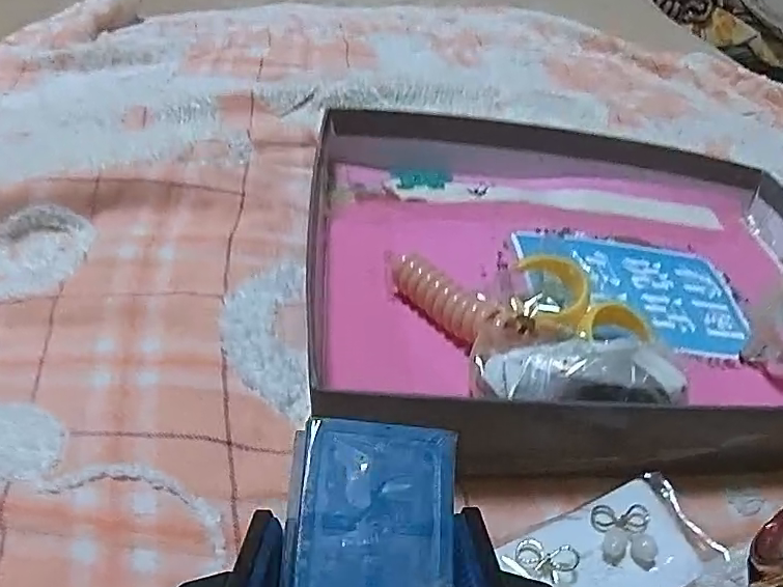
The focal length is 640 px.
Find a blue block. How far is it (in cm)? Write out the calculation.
Pixel: (371, 492)
Edge pixels: (286, 531), (452, 546)
Span in pixels = sqrt((452 - 286)**2 + (546 - 531)**2) = 167 px
Physical span ~ 2.9 cm
Depth = focal length * physical span / span in pixels = 640 * 2.9 / 167 = 11.1 cm
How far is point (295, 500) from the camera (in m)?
0.111
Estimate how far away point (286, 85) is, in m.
0.457
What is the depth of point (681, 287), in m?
0.302
